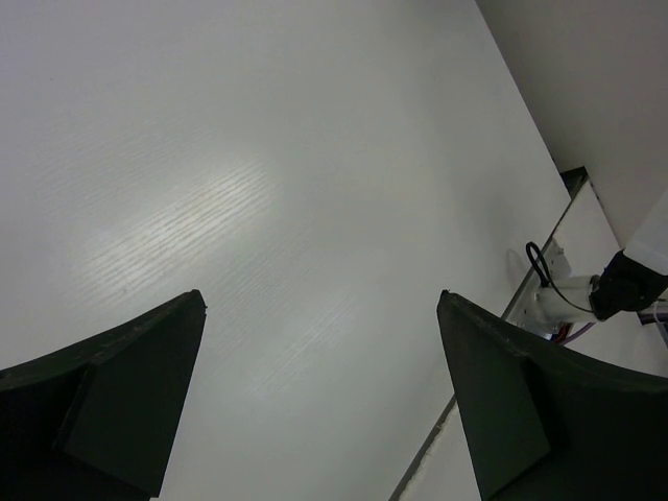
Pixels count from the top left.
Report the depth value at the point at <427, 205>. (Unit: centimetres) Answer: 50.9
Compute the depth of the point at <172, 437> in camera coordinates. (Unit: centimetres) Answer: 12.3
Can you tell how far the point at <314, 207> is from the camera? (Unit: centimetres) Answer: 41.0
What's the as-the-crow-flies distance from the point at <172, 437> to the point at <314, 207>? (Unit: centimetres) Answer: 30.5
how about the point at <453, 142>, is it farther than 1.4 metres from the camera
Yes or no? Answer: No.
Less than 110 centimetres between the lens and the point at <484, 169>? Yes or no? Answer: Yes.
